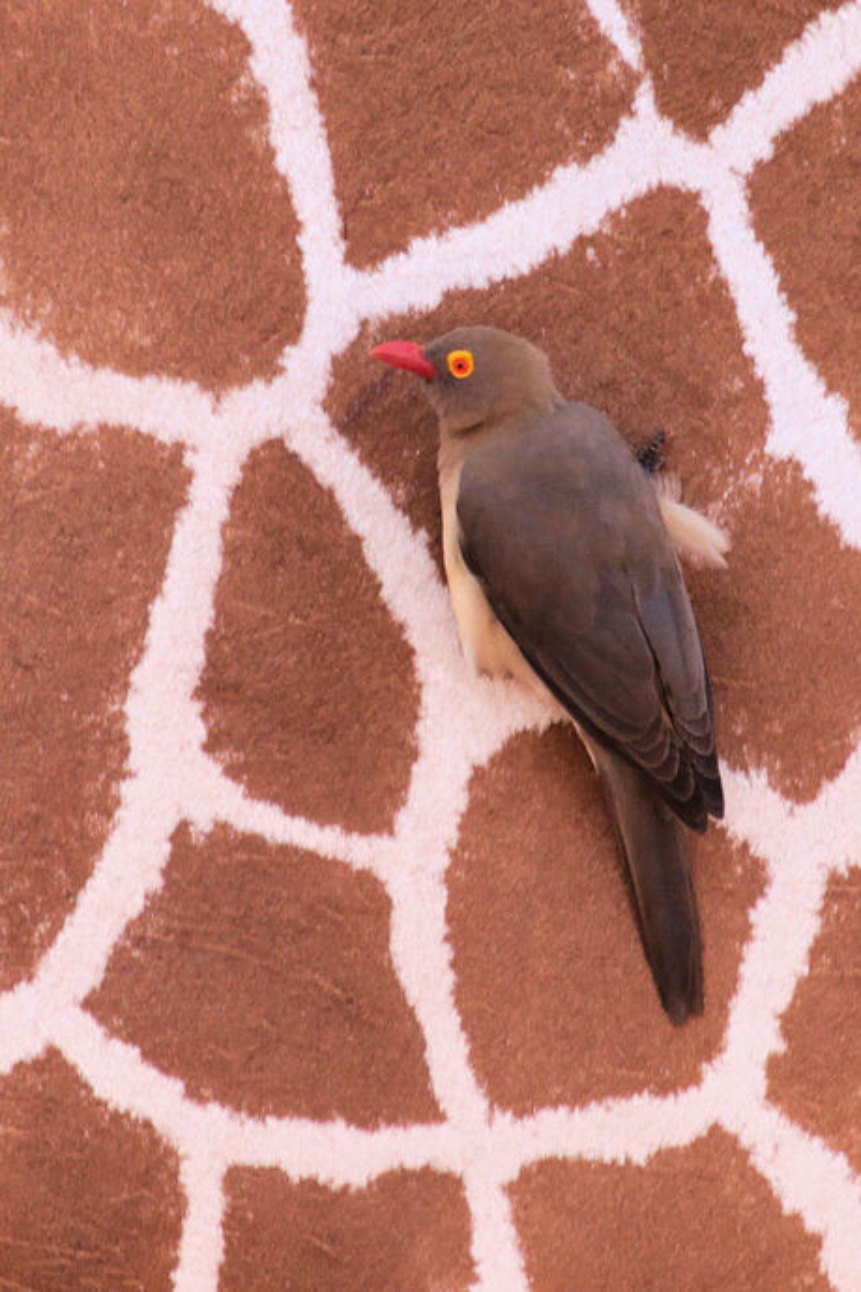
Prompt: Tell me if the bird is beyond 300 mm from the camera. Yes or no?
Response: Yes.

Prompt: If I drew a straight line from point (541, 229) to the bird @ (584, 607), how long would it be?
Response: 107 mm.

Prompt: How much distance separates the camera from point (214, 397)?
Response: 501 mm.

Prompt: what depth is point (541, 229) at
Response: 503 mm.

